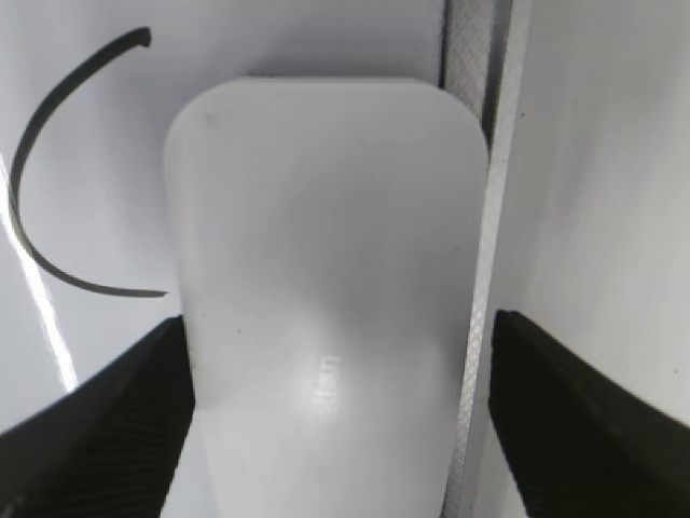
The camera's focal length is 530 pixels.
Q: To reach the eraser, how far do I go left or right, up or down, forward or back (m)? Positive means right and down and forward.
A: -0.004, -0.024, -0.006
